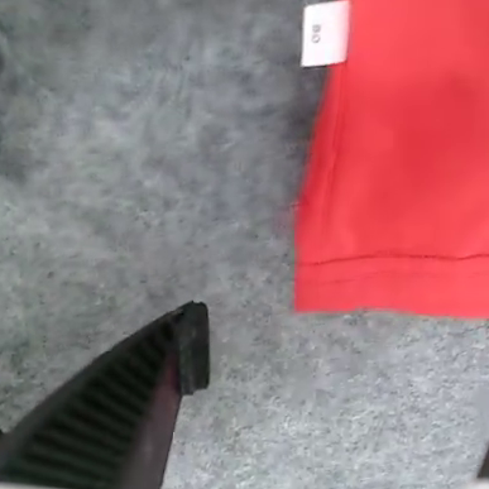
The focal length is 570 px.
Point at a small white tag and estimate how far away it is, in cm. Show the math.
Position in the image: (325, 34)
Edge pixels: (325, 3), (325, 65)
Size in pixels = 65 − 3 = 62 px
Physical size ≈ 1.5 cm
Distance from the camera = focal length × physical size / size in pixels = 570 × 1.5 / 62 = 13.8 cm
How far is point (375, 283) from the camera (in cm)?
17.7
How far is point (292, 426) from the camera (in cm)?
22.2
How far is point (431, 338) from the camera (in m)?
0.212
